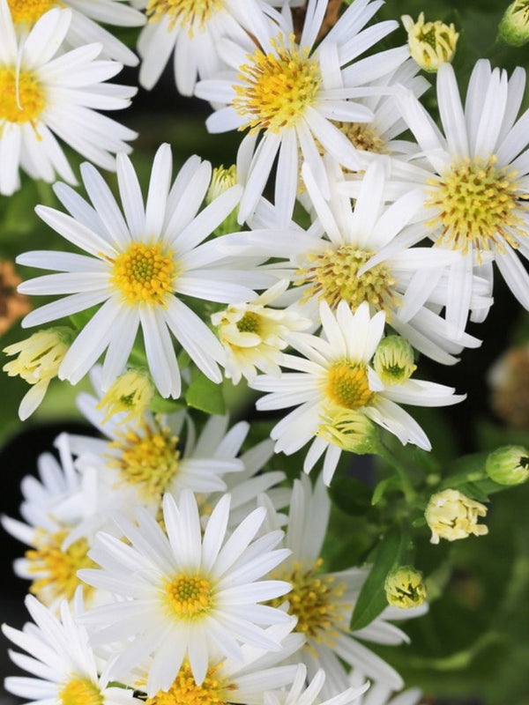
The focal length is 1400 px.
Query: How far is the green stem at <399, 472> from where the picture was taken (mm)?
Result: 163 millimetres
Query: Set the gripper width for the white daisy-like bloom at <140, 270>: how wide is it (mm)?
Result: 29 millimetres
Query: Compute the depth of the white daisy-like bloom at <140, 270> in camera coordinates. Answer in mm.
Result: 159 millimetres
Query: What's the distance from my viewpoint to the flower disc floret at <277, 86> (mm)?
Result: 159 millimetres
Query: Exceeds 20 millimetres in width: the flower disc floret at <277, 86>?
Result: no
